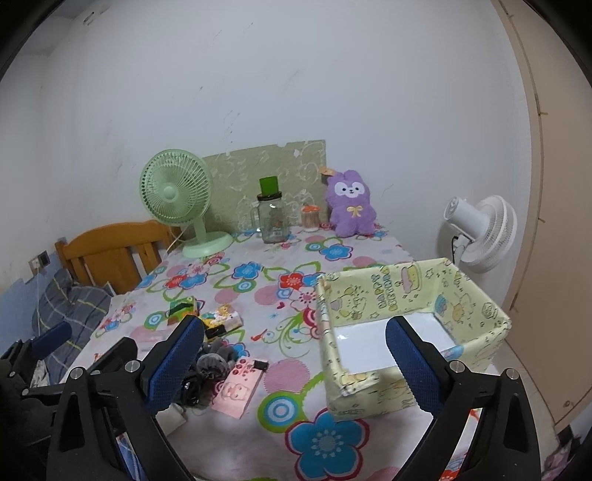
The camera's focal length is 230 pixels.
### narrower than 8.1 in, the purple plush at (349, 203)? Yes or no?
Yes

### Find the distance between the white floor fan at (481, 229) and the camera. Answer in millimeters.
557 mm

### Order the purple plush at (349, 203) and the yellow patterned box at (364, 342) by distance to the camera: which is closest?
The yellow patterned box

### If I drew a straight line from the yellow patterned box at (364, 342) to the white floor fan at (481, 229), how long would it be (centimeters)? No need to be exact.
62 cm

